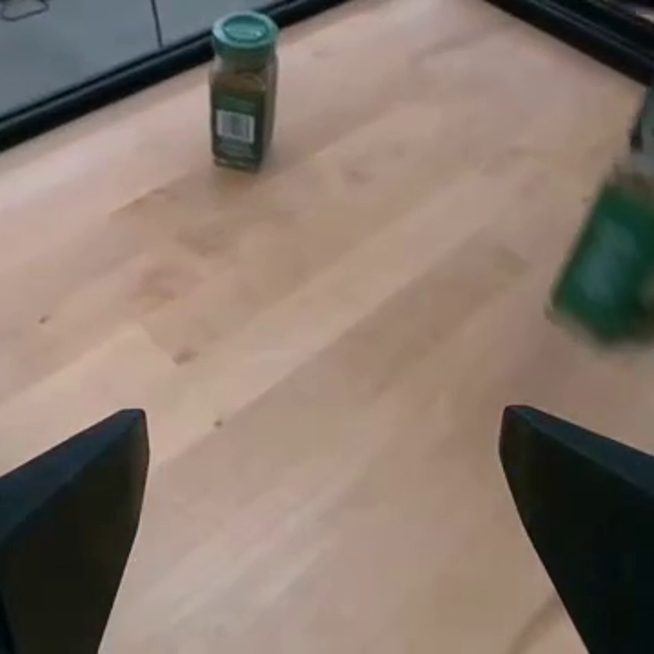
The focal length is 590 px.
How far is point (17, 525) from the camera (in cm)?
6.4
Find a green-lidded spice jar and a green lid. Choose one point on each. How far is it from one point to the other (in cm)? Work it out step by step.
Green-lidded spice jar: at (244, 73), depth: about 40.8 cm
Green lid: at (244, 29), depth: about 39.6 cm
Gap across the image: about 2.5 cm
Depth gap = 40.8 - 39.6 = 1.2 cm
Total distance = sqrt(gap across the image^2 + depth gap^2) = sqrt(2.5^2 + 1.2^2) = 2.8 cm
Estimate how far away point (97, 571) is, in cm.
8.6
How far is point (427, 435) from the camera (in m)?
0.358
